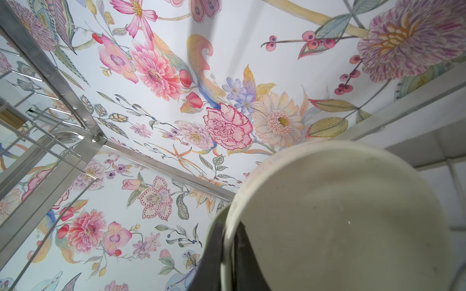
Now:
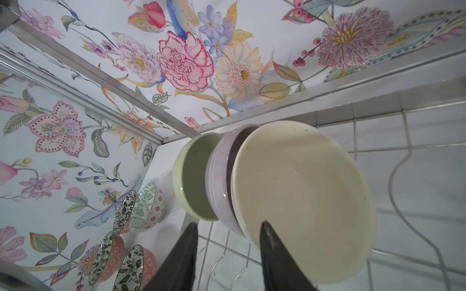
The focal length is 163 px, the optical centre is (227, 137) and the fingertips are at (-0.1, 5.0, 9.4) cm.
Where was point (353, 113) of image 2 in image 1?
[444, 148]
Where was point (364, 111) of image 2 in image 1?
[461, 143]
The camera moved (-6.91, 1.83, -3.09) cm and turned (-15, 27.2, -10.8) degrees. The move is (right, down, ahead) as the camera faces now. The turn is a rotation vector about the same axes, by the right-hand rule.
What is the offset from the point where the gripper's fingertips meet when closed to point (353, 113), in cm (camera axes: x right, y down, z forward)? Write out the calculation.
In image 1: (444, 148)
Lens distortion: small
With the camera's turn undone = (444, 148) rotated by (15, -27.2, 10.8) degrees = (305, 129)
Shift in x = 305 - 353 = -48 px
Pixels from centre = 305 - 227 = 78 px
Depth = (focal length * move right - pixels from centre * move ahead) / shift = (163 * (-6.91) - 78 * (-3.09)) / (-48) = (-1126.33 - (-241.02)) / (-48) = -885.31 / (-48) = 18.4 cm
Right of the camera ≈ 14.4 cm
Down from the camera ≈ -2.6 cm
Offset = (right, down, depth) - fingertips = (14.4, -2.6, 18.4) - (-0.1, 5.0, 9.4) = (14.5, -7.6, 9.0) cm
Would the fingertips close on that exact spot? no
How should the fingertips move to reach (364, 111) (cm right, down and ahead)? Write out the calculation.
In image 1: (461, 143)
Lens distortion: small
With the camera's turn undone = (461, 143) rotated by (15, -27.2, 10.8) degrees = (314, 128)
Shift in x = 314 - 364 = -50 px
Pixels from centre = 314 - 227 = 87 px
Depth = (focal length * move right - pixels from centre * move ahead) / shift = (163 * (-6.91) - 87 * (-3.09)) / (-50) = (-1126.33 - (-268.83)) / (-50) = -857.5 / (-50) = 17.1 cm
Right of the camera ≈ 14.5 cm
Down from the camera ≈ -2.6 cm
Offset = (right, down, depth) - fingertips = (14.5, -2.6, 17.1) - (-0.1, 5.0, 9.4) = (14.6, -7.6, 7.7) cm
Would the fingertips close on that exact spot? no
